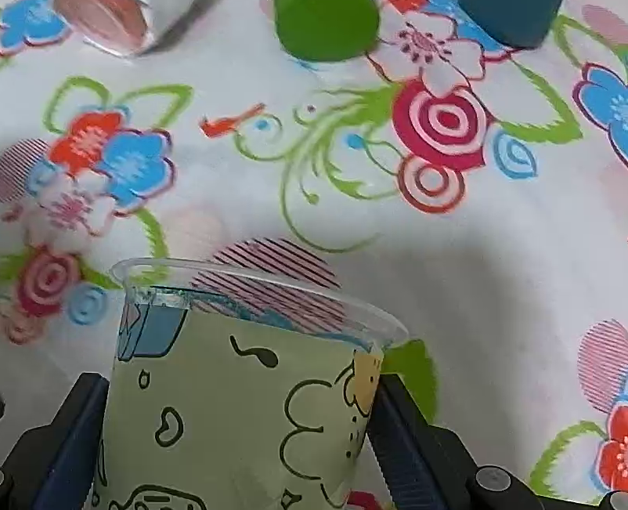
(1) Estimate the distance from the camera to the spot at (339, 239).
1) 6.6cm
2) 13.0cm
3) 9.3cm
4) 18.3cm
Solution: 4) 18.3cm
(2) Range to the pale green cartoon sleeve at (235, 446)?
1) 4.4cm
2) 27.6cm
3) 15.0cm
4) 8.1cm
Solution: 4) 8.1cm
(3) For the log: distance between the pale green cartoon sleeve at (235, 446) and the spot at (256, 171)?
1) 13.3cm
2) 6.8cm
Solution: 1) 13.3cm
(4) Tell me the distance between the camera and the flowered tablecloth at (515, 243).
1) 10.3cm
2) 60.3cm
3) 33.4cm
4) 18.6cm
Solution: 4) 18.6cm
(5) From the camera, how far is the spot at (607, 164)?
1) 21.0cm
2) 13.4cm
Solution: 1) 21.0cm
